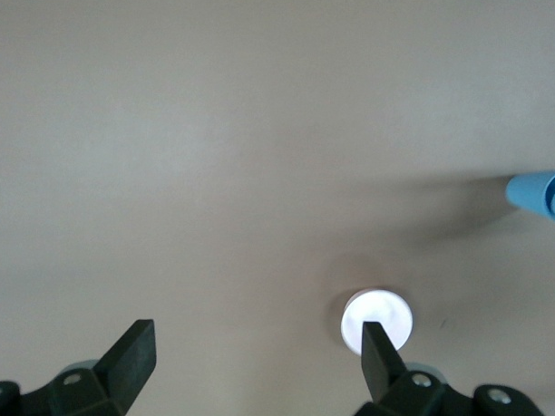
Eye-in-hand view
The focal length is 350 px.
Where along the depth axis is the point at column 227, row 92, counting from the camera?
58.2cm

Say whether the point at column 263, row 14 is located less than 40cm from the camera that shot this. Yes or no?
no

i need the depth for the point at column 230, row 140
59.3cm

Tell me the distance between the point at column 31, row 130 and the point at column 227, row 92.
34.0cm

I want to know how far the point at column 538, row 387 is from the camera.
64.7cm

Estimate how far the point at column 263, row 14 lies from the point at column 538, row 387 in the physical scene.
82.9cm

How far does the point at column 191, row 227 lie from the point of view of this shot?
61.4cm

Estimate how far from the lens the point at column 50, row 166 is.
60.3cm

